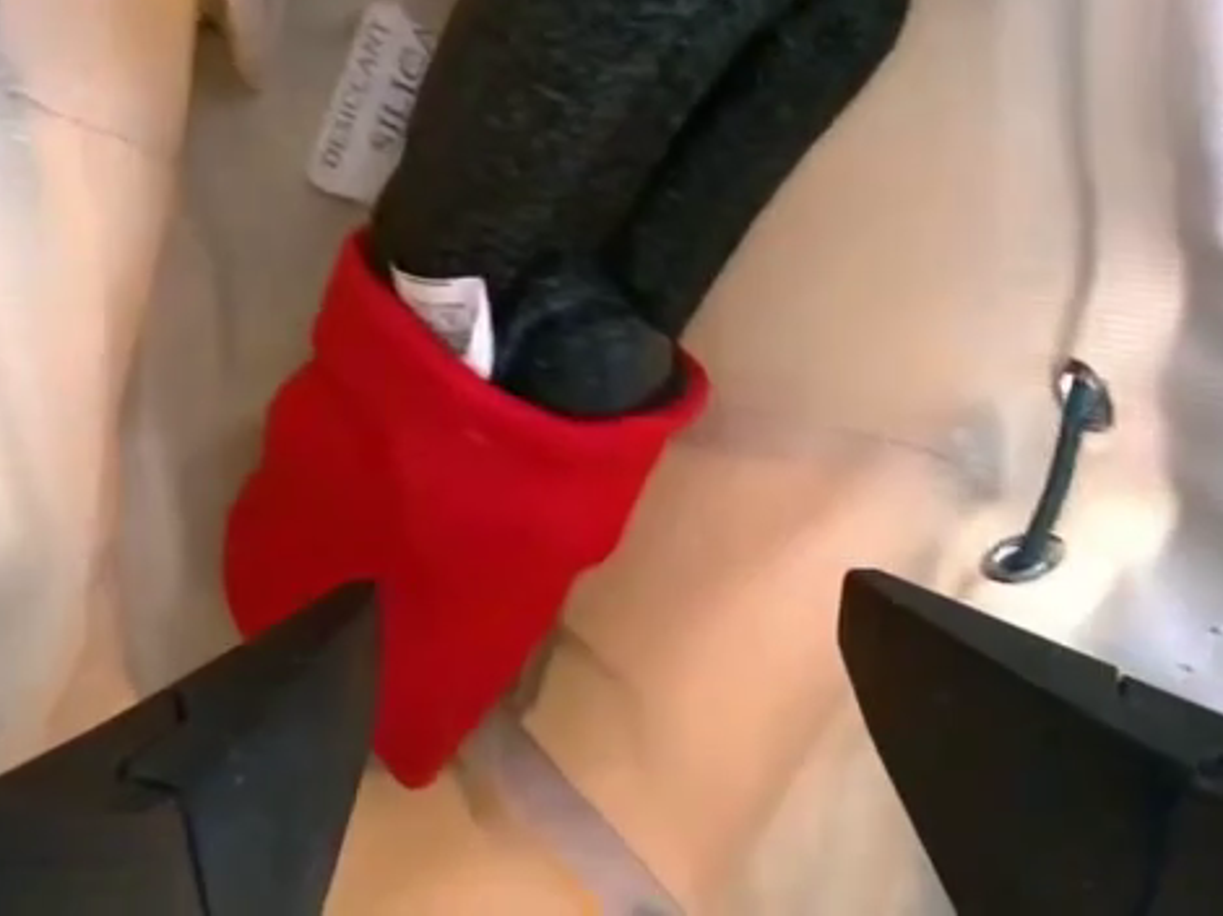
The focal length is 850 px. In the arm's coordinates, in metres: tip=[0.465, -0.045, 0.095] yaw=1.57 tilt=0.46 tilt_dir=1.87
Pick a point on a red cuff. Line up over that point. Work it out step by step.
Red cuff: at (435, 490)
Where the gripper would land: (541, 559)
Offset right in the picture ≈ -0.015 m
Offset up in the picture ≈ 0.011 m
Picture right, in the arm's axes = (cos(yaw), sin(yaw)) = (cos(1.57), sin(1.57)) = (0.001, 1.000)
Picture up, in the arm's axes = (-sin(yaw), cos(yaw)) = (-1.000, 0.001)
Move = offset right × picture right + offset up × picture up = -0.015 × (0.001, 1.000) + 0.011 × (-1.000, 0.001) = (-0.011, -0.015) m
New position = tip + move = (0.465, -0.045) + (-0.011, -0.015) = (0.454, -0.060) m
Length of the move = √((-0.011)² + (-0.015)²) = 0.019 m
Lined up already (within 0.02 m)? 0.019 < 0.02, so yes
